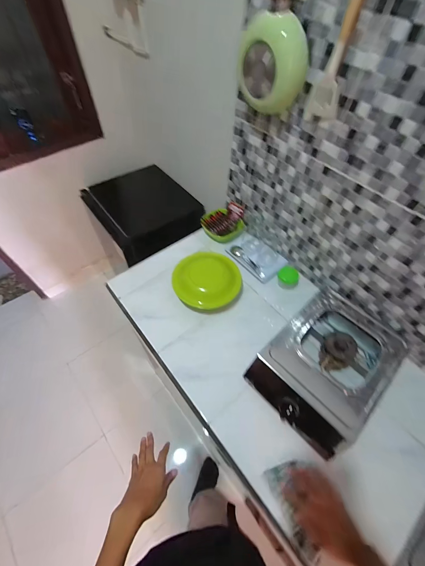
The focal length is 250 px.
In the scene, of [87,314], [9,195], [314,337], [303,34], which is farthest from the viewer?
[87,314]

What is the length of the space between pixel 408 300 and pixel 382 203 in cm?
28.5

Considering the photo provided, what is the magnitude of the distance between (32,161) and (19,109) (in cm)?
22.3

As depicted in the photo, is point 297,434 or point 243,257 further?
point 243,257

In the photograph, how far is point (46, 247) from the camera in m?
1.62

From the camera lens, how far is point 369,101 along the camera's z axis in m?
0.52

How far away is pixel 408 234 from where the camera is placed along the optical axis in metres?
0.60

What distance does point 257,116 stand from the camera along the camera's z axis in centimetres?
74.2

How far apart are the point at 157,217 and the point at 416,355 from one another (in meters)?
1.50

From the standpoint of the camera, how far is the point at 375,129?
0.54 m

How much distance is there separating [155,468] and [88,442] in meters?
1.12

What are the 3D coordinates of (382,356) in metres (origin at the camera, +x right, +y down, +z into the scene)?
(0.463, 0.199, 0.685)

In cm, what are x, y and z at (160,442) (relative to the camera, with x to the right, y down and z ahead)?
(-27.4, 84.7, 133.3)

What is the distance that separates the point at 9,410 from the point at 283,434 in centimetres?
161.6

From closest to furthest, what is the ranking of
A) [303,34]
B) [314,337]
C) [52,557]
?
[303,34]
[314,337]
[52,557]

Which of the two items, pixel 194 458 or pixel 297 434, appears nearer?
pixel 297 434

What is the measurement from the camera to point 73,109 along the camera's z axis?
1.23 metres

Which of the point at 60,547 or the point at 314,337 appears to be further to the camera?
the point at 60,547

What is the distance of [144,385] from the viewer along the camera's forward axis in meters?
1.47

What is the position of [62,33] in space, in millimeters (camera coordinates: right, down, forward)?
(-616, -1027, 1031)

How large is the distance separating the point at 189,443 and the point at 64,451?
66.0 centimetres

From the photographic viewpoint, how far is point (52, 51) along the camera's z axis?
1058 millimetres

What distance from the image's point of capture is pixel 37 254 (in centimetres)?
161.1
